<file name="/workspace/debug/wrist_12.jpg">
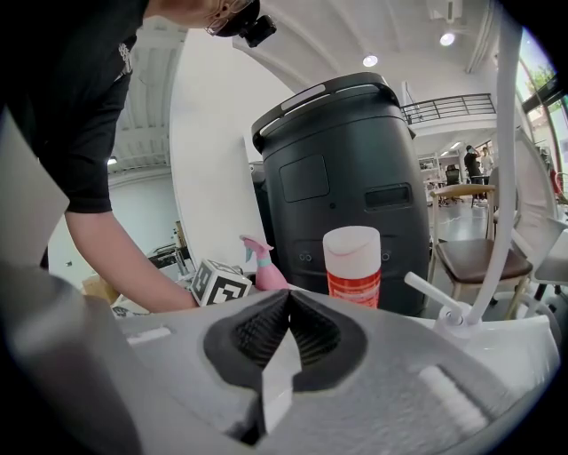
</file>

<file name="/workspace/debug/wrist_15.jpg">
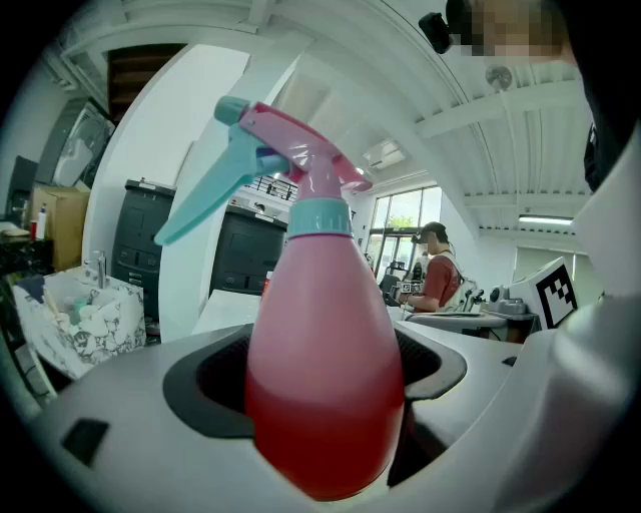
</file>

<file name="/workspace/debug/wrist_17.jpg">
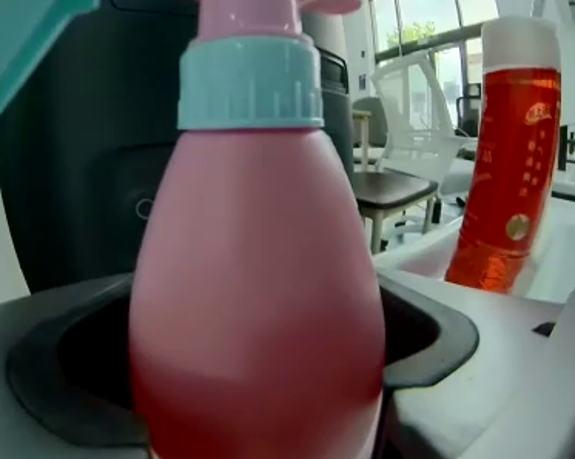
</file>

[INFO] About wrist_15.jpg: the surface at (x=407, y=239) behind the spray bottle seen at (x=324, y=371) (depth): 519.3 cm
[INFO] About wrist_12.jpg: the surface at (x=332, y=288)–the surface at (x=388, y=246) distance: 28.2 cm
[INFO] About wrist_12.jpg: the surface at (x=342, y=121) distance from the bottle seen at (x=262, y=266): 41.7 cm
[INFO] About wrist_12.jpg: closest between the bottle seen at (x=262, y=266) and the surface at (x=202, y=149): the bottle seen at (x=262, y=266)
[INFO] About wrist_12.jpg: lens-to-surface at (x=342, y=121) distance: 29.0 cm
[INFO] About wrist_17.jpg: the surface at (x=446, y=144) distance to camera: 79.2 cm
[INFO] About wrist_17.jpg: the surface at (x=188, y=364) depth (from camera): 6.3 cm
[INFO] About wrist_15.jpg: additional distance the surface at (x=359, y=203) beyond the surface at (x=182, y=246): 657.0 cm
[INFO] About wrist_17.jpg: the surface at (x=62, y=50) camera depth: 10.2 cm
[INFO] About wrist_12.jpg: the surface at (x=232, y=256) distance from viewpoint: 39.0 cm
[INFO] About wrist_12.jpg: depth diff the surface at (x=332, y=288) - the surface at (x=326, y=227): -25.2 cm
